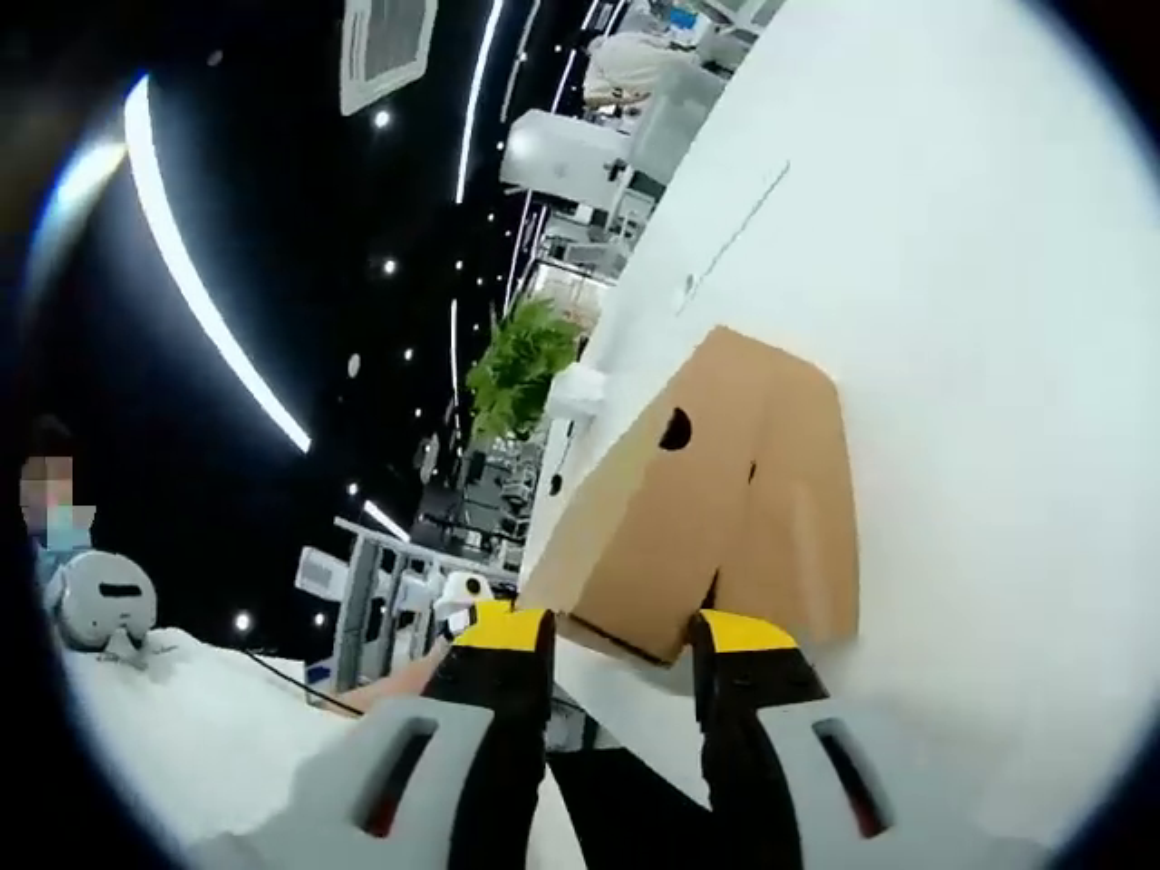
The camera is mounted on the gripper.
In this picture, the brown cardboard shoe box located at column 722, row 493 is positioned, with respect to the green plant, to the right.
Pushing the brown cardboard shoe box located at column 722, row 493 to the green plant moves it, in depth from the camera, farther
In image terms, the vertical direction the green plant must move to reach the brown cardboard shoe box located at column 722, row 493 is down.
